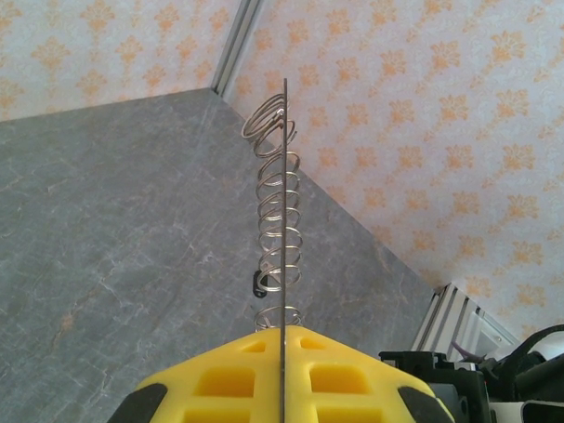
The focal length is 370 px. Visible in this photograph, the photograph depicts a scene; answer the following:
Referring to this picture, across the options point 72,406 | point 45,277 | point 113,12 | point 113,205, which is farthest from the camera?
point 113,12

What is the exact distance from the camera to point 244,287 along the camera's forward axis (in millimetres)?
555

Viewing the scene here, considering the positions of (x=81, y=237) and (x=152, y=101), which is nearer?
(x=81, y=237)

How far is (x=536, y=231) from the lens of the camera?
2.204 feet

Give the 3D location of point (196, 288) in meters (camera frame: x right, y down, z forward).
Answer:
(-0.121, 0.109, 0.517)

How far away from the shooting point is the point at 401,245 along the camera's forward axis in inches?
32.85

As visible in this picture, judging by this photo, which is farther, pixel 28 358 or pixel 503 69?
pixel 503 69

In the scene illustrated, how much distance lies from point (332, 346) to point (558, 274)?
78.3 centimetres

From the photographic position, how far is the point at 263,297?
1.834ft

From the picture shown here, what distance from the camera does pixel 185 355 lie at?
0.449m

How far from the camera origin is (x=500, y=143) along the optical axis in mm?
654

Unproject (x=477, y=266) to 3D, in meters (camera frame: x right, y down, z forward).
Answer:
(0.402, 0.113, 0.754)

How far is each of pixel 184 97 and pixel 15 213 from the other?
0.460 m

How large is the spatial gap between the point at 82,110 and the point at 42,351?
0.440 meters

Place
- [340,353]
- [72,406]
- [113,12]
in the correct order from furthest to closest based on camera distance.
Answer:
[113,12] → [72,406] → [340,353]

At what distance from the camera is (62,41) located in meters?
0.561

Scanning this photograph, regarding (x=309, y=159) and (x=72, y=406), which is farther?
(x=309, y=159)

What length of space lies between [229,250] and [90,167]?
257mm

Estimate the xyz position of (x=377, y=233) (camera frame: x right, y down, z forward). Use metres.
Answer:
(0.223, 0.052, 0.857)

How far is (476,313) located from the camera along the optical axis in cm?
76.4

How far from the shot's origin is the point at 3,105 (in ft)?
1.827

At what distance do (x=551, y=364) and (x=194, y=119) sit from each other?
724 mm

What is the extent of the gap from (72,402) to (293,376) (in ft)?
1.329
